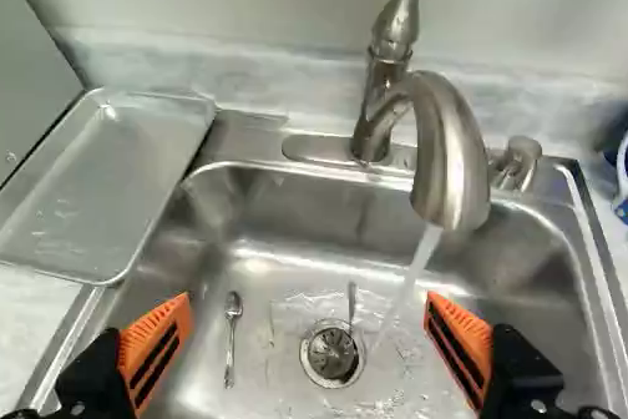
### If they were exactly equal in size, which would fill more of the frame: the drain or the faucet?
The faucet.

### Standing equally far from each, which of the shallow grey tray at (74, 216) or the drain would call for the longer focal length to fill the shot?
The drain.

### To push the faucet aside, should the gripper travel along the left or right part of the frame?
Right.

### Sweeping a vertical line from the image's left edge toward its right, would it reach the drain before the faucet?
Yes.

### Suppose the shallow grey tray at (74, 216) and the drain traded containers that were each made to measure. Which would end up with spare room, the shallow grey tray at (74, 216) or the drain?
The drain.

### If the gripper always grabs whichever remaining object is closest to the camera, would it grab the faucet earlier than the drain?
Yes.

